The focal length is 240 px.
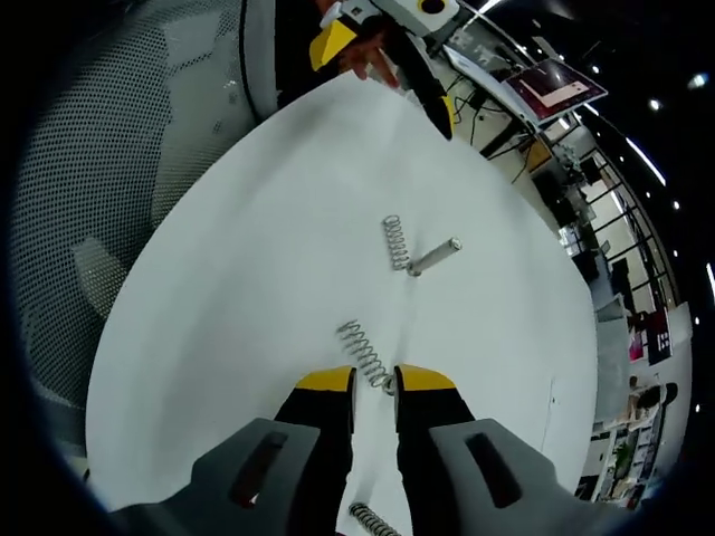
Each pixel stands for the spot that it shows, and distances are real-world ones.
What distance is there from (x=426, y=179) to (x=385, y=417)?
0.285 meters

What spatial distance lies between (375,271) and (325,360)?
3.38 inches

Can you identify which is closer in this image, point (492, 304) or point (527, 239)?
point (492, 304)

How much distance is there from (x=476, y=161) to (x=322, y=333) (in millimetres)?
478

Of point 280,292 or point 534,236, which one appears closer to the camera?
point 280,292

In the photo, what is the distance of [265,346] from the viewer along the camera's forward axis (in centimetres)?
13.8

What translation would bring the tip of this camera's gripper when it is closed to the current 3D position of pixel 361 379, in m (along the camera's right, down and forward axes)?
(-0.009, 0.022, 0.034)

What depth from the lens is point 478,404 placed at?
20.2 centimetres

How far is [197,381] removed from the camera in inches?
4.16

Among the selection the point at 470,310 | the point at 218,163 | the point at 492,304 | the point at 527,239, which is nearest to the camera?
the point at 218,163

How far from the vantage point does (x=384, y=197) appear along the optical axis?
24.6cm

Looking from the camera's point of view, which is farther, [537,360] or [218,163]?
[537,360]

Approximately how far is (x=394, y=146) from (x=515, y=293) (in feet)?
0.929

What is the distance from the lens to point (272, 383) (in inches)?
5.11

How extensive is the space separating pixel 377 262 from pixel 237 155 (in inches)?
6.51

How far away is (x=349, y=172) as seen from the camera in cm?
23.6

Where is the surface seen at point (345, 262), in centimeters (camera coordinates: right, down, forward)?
(-1.8, -0.2, 19.2)

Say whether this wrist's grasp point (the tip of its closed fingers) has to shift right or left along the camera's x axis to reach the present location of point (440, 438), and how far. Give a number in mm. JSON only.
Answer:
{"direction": "right", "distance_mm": 17}

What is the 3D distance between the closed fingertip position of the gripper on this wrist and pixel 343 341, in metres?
0.046

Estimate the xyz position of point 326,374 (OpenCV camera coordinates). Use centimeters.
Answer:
(-1.8, 4.8, 9.5)

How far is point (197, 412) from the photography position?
9.6 cm

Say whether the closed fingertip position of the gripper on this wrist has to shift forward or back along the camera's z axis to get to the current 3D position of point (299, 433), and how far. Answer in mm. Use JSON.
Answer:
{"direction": "back", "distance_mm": 71}

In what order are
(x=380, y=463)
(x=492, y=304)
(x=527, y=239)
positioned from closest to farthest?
(x=380, y=463) < (x=492, y=304) < (x=527, y=239)

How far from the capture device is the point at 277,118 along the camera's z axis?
220 mm

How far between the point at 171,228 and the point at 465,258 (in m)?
0.304

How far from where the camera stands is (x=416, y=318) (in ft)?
0.671

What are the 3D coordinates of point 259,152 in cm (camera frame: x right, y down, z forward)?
(-10.3, -10.8, 19.2)
